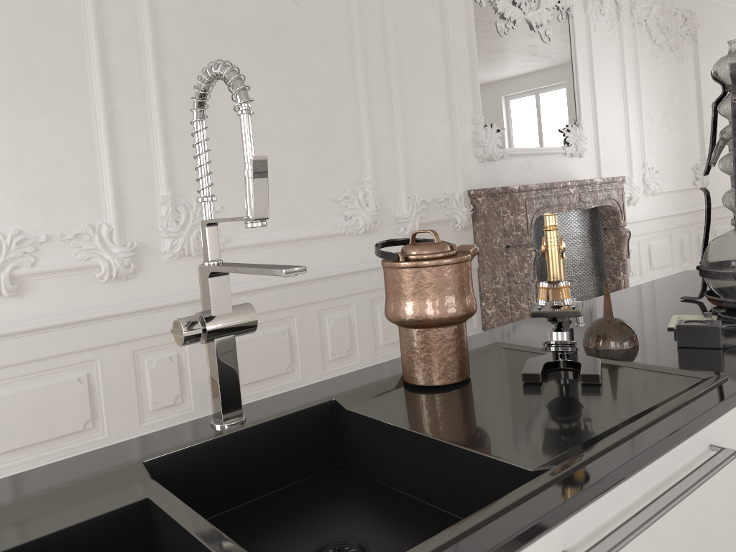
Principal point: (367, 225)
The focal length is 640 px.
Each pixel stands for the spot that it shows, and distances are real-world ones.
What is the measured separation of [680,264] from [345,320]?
470 centimetres

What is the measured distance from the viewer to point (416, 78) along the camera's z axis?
4.63 metres

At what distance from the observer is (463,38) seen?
16.3ft

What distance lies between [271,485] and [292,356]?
2.91 metres

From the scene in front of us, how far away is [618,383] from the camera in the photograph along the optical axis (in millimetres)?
1077

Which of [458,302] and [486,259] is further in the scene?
[486,259]

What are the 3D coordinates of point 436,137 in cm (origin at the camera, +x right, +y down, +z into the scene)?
(51, -65, 474)

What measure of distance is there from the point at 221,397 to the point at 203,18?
9.91 feet

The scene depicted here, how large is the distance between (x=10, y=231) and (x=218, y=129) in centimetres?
120

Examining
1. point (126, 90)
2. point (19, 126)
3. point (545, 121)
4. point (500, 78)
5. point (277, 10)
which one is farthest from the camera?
point (545, 121)

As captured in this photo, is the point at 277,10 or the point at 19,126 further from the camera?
the point at 277,10

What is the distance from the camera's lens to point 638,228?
6.53 metres

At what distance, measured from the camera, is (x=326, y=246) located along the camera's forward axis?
4.08 meters

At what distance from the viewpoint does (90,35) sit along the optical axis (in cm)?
319

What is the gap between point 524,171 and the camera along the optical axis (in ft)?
17.7

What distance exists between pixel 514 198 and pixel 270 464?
151 inches

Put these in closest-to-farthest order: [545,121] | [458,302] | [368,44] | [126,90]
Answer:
[458,302]
[126,90]
[368,44]
[545,121]

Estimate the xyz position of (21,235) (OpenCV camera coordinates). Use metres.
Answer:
(-1.62, 0.05, 2.97)

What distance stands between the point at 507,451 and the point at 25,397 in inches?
110

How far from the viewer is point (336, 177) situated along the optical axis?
4.14 metres

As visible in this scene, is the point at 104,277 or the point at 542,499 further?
the point at 104,277

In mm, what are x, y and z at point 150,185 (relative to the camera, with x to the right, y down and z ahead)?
(-1154, -213, 3374)

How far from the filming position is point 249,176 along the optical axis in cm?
91
